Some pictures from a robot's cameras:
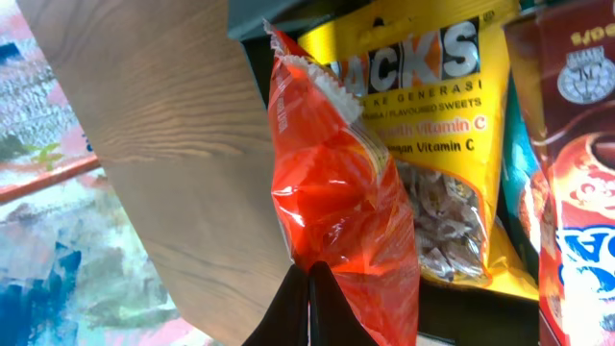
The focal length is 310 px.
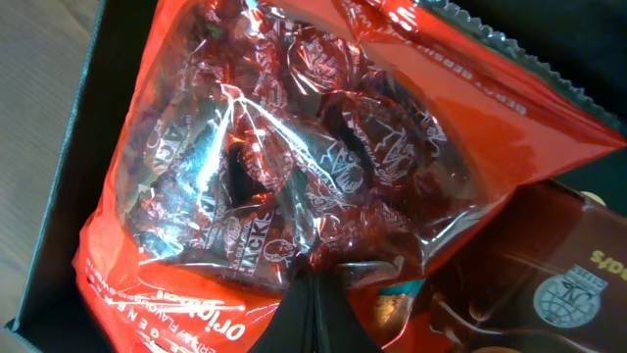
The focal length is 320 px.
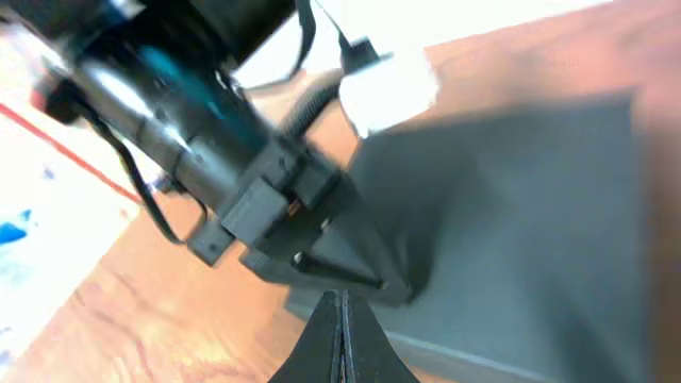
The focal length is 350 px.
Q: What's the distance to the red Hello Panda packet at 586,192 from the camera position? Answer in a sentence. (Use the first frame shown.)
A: The red Hello Panda packet at 586,192 sits 8.6 cm from the camera.
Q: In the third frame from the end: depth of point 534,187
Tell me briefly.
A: The photo places point 534,187 at a depth of 13.2 cm.
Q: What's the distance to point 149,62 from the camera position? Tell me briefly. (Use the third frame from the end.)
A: The camera is separated from point 149,62 by 37.2 cm.
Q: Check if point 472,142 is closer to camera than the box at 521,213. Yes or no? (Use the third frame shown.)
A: No.
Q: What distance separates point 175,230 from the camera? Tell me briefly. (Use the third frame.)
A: Looking through the camera, point 175,230 is about 61.9 cm away.
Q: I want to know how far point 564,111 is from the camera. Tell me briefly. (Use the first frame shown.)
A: The range from the camera to point 564,111 is 8.2 cm.
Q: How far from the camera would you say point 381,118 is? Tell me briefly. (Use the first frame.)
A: Along the camera's viewing axis, point 381,118 is 15.2 cm out.
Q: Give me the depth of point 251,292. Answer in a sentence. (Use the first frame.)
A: Relative to the camera, point 251,292 sits at a depth of 47.4 cm.
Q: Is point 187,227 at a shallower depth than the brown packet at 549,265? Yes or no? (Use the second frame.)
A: No.
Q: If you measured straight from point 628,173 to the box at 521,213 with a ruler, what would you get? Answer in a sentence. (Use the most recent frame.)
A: The segment joining point 628,173 and the box at 521,213 has a length of 5.3 cm.
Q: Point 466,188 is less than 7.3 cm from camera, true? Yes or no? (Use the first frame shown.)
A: No.
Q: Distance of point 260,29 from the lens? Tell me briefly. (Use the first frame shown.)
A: Point 260,29 sits 14.9 cm from the camera.
